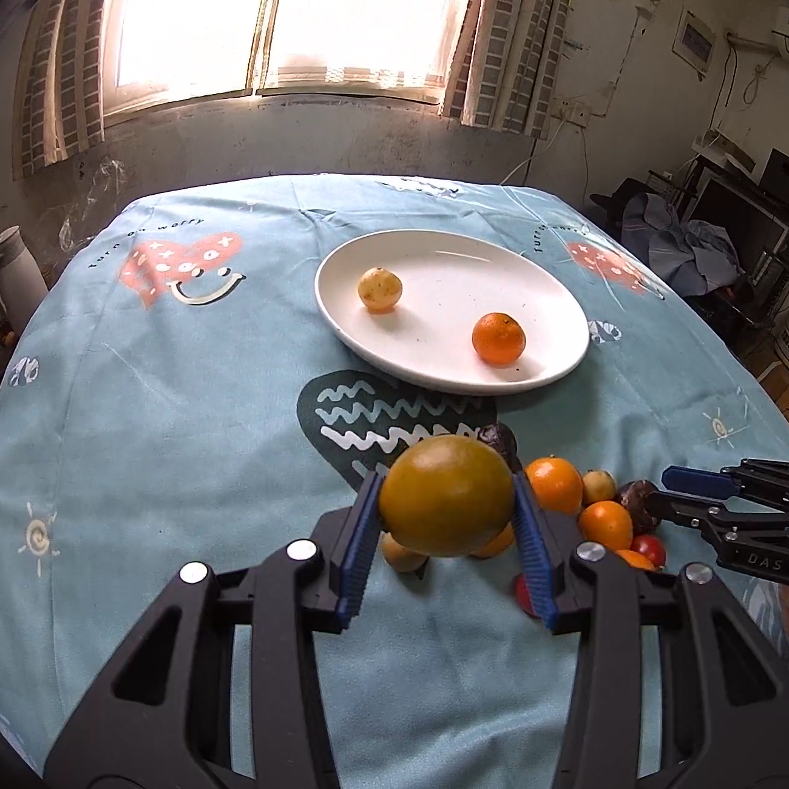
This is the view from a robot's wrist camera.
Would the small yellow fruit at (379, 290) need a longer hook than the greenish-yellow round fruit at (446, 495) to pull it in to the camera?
yes
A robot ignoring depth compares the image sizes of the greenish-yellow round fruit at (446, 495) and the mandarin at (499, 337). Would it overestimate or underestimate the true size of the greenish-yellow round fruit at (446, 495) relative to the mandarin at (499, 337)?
overestimate
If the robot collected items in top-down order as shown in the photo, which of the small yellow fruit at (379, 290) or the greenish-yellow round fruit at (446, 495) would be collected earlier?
the small yellow fruit
